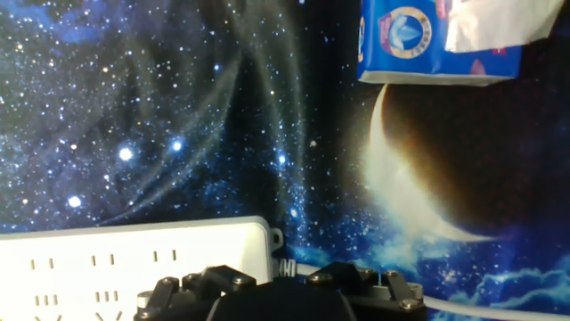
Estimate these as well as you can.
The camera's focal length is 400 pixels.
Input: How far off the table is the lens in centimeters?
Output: 29.2
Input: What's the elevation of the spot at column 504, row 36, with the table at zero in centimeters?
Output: 4.2
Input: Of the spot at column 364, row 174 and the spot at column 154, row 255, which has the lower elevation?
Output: spot at column 364, row 174
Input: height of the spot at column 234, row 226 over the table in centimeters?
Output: 2.4
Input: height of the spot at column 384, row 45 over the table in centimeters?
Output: 4.1
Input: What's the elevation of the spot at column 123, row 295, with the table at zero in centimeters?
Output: 2.7
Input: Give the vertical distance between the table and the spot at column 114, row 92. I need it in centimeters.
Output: 0.0
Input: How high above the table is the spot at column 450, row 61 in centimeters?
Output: 4.0
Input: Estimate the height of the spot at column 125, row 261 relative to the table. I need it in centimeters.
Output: 2.8
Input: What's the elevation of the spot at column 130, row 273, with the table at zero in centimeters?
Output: 2.8
